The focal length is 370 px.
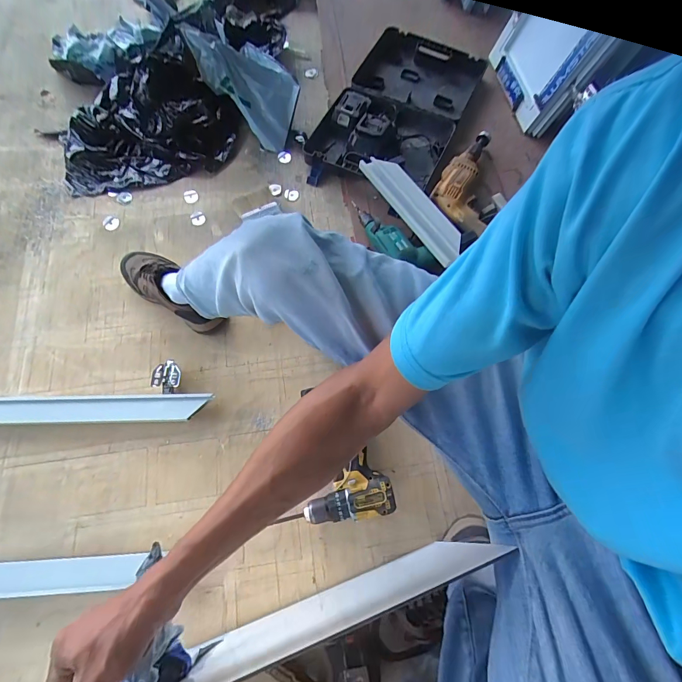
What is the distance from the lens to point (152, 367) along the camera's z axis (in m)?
0.744

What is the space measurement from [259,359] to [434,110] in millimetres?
822

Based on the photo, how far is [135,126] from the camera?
905 mm

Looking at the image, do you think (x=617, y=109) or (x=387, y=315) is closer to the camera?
(x=617, y=109)

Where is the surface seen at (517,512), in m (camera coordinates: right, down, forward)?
(0.165, 0.161, 0.343)

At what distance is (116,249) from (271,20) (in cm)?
84.6

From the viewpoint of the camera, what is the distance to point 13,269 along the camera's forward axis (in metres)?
0.810

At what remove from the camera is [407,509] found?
654 millimetres

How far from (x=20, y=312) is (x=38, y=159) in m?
0.424

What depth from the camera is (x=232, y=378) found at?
0.737 m

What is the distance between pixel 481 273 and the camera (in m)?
0.242

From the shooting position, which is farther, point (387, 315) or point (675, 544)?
point (387, 315)

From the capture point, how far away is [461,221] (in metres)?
0.807

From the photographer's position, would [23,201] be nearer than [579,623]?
No

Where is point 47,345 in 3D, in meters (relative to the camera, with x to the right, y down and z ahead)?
(-0.603, 0.009, 0.752)

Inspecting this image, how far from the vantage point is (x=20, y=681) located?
0.556 meters

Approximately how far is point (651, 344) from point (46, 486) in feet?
2.847

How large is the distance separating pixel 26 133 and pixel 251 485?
1.148m

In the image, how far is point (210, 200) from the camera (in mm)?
889

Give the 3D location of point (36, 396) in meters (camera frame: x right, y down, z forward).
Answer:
(-0.580, 0.105, 0.697)

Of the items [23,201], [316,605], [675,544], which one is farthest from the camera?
[23,201]

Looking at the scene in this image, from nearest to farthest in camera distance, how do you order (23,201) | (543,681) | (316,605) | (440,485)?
(543,681), (316,605), (440,485), (23,201)

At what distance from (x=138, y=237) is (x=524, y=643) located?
962 millimetres
